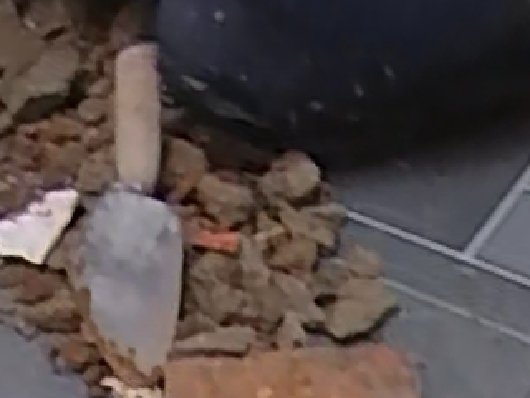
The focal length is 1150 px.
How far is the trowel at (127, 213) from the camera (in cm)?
78.9
